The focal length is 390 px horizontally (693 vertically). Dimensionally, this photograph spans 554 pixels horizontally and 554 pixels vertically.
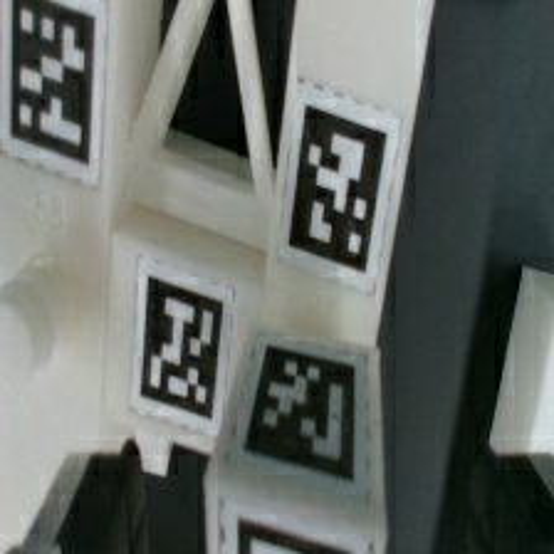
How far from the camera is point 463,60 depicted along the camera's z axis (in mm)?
182

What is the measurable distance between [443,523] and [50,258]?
8.29 inches

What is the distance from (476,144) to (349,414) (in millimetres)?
143

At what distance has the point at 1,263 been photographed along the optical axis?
4.00 inches

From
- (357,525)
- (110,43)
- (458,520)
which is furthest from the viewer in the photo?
(458,520)

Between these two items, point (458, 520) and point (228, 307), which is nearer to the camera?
point (228, 307)

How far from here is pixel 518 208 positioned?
192 millimetres

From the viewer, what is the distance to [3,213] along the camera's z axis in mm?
99

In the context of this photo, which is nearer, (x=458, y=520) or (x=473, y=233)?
(x=473, y=233)

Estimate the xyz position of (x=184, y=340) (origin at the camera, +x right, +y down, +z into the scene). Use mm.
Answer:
(-26, 10, 103)

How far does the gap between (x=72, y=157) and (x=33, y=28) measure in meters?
0.018

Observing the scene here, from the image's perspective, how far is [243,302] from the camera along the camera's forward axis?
0.101 meters

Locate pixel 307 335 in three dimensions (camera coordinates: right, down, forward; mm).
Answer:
(7, 9, 101)

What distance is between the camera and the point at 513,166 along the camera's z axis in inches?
7.41

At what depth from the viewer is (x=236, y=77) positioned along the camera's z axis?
188mm

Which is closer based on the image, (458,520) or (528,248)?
(528,248)

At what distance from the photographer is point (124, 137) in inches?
3.97

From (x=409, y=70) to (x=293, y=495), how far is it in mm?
59

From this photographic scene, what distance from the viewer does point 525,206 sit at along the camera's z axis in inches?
7.52

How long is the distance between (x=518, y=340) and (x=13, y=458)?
0.695ft

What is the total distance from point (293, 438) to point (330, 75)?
47 mm

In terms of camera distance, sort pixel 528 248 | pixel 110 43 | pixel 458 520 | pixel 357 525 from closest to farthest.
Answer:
pixel 357 525 < pixel 110 43 < pixel 528 248 < pixel 458 520

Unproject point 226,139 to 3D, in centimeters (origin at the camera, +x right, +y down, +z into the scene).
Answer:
(-2.7, -3.7, 19.3)
